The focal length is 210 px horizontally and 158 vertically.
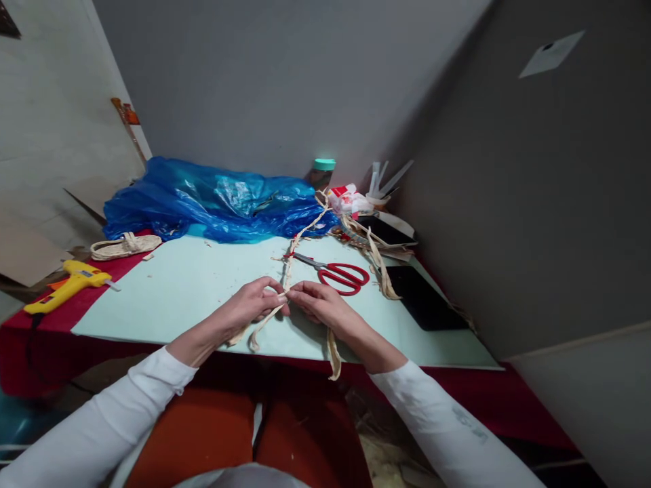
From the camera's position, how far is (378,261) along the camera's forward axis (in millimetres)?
467

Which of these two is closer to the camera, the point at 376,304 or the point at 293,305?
the point at 293,305

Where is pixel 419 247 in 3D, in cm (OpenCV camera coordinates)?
(20.6, 1.1, 55.7)

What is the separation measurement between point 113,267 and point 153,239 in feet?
0.345

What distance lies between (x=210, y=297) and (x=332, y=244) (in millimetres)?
310

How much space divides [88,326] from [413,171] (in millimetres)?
832

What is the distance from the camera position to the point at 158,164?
19.90 inches

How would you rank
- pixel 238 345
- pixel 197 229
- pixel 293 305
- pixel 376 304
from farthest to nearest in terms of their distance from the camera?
pixel 197 229 → pixel 376 304 → pixel 293 305 → pixel 238 345

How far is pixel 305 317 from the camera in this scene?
1.065 feet

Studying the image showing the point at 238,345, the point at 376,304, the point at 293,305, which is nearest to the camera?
the point at 238,345

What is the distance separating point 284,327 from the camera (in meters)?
0.305

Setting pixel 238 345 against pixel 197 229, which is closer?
pixel 238 345

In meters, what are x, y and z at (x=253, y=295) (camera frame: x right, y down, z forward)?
(-0.099, 0.095, 0.276)

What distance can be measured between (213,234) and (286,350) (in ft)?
1.177

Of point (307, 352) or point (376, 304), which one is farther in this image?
point (376, 304)

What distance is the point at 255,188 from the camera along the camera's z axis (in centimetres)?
53.9

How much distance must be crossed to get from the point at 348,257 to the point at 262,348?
0.967 feet

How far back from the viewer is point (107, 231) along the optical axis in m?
0.351

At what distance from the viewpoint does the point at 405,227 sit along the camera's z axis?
0.591 meters

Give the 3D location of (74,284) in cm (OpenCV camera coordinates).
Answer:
(-39.9, 8.7, 25.2)

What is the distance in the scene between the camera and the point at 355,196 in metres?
0.620

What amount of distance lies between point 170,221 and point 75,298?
0.896 feet

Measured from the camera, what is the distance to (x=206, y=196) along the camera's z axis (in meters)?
0.490
